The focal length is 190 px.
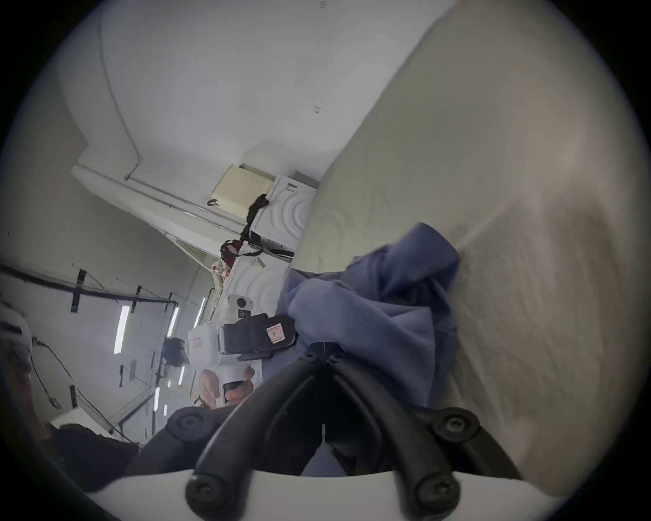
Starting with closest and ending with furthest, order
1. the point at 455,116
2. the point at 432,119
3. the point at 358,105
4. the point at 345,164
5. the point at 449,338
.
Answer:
the point at 449,338 < the point at 455,116 < the point at 432,119 < the point at 345,164 < the point at 358,105

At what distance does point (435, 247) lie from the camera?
0.107 m

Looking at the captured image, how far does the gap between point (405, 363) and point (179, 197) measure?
2.738m

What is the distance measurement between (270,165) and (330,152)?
2.031ft

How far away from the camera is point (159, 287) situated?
3596mm

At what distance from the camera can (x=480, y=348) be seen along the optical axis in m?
0.079

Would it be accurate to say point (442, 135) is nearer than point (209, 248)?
Yes

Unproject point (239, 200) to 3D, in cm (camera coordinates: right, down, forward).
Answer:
(-72.4, -51.0, 147.0)

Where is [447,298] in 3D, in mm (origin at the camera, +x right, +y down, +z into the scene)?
(76, 24, 103)

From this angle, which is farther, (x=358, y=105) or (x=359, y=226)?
(x=358, y=105)

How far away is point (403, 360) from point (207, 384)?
278 millimetres

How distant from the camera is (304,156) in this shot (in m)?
1.363

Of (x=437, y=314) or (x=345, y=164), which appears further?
(x=345, y=164)

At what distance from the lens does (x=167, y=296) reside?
3829mm

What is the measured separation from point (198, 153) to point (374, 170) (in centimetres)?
206.8

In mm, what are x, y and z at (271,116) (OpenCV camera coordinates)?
(-379, -1003, 1056)

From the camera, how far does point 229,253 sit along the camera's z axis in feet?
3.792

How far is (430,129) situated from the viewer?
19.5 cm

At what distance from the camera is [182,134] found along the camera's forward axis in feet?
4.160

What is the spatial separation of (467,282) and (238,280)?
3.971ft

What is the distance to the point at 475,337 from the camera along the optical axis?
0.281ft

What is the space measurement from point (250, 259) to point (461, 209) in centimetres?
121.2

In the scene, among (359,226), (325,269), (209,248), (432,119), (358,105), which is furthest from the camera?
(209,248)
